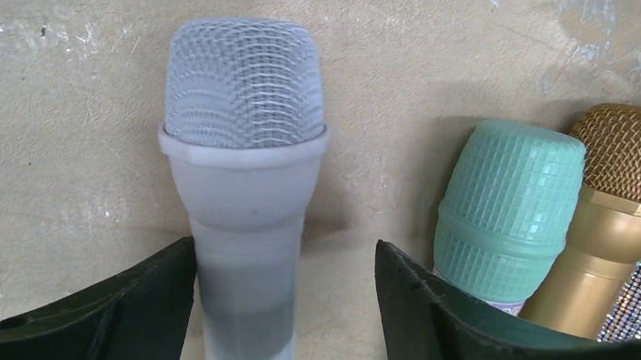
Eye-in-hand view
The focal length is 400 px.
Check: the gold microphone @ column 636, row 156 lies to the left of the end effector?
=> no
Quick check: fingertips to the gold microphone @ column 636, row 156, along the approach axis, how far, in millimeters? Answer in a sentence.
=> Along where the gripper points, the separation between its tips and the gold microphone @ column 636, row 156 is 15 millimeters.
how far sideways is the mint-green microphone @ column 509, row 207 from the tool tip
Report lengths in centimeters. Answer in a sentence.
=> The left/right gap between the gripper fingers and the mint-green microphone @ column 509, row 207 measures 7.5 centimeters to the right.
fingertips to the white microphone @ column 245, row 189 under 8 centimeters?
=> yes
